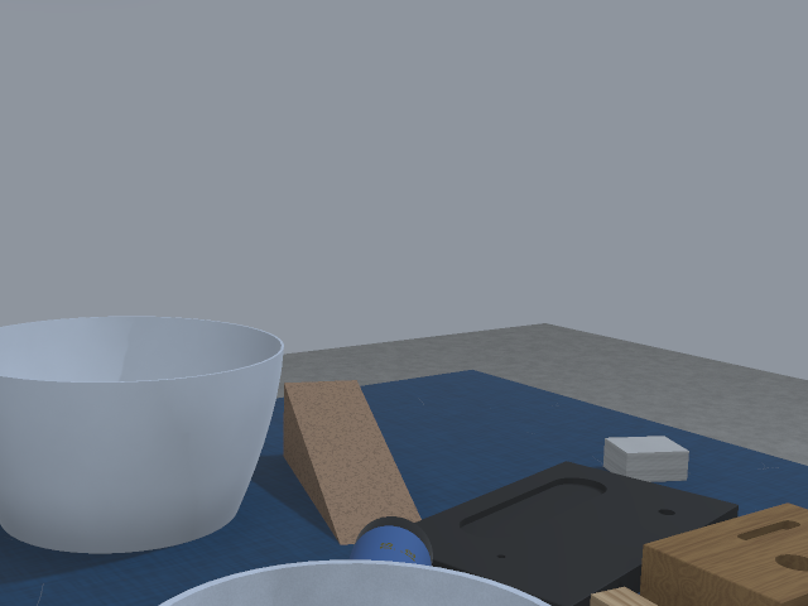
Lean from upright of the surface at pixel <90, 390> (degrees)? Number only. 5
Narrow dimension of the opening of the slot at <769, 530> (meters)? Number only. 0.01
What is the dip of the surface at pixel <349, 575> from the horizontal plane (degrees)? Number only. 88
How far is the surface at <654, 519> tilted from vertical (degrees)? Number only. 88
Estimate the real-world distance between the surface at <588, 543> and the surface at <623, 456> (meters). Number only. 0.18
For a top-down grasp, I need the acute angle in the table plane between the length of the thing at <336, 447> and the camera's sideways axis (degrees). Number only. 73
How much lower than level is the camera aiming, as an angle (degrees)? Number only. 9
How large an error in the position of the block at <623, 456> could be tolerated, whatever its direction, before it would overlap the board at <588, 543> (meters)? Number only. 0.03
